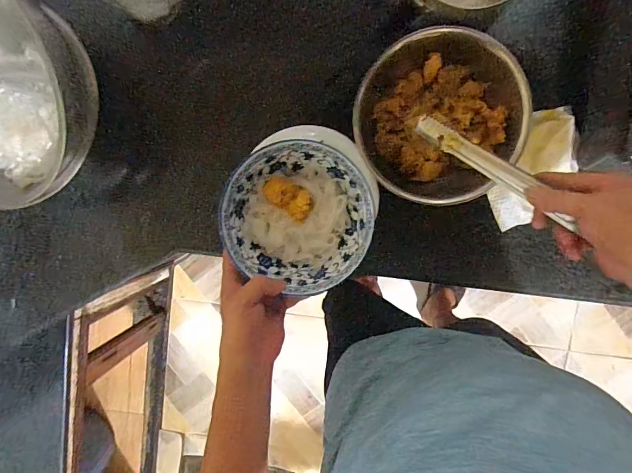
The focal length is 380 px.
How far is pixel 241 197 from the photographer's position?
445 millimetres

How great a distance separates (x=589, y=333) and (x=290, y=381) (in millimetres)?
993

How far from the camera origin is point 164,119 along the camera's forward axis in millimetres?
734

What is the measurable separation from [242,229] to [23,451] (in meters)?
0.934

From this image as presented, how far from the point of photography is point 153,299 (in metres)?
1.273

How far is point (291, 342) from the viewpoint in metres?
1.331

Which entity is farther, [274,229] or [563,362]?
[563,362]

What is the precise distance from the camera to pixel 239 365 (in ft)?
1.266

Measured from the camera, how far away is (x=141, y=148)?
733 mm

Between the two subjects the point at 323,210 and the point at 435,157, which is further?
the point at 435,157

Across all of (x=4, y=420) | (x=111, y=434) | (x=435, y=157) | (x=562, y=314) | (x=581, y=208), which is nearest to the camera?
(x=581, y=208)

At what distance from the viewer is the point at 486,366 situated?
0.339 metres

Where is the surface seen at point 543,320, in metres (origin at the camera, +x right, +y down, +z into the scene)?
(0.744, 0.274, 1.227)

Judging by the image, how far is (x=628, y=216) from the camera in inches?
13.18

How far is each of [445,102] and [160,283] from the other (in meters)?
1.088

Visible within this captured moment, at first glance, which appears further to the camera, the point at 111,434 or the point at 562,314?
the point at 111,434

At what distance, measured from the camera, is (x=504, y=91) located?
51.1 cm

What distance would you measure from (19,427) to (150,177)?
27.44 inches

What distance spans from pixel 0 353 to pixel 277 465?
886mm

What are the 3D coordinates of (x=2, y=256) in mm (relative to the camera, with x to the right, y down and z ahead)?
(-582, 37, 698)

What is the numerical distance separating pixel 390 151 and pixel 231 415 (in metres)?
0.410

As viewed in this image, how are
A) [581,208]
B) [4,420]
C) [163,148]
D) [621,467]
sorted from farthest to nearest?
[4,420] > [163,148] > [581,208] > [621,467]

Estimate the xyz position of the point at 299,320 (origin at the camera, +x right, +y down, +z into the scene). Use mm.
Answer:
(-60, 304, 1353)
